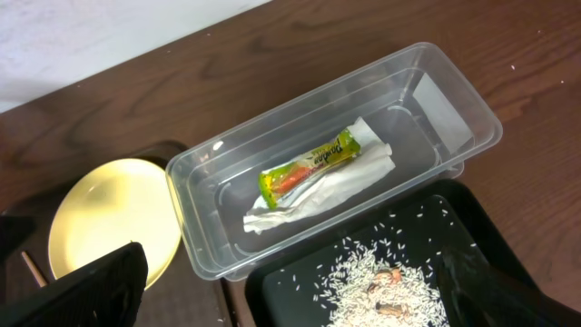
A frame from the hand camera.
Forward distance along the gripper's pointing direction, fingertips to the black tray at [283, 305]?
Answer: 16.9 centimeters
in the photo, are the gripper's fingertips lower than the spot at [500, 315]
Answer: no
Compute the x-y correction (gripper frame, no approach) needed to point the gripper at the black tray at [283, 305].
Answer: left 0.6 centimeters and down 22.1 centimeters
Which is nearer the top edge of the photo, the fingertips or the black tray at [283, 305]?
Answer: the fingertips
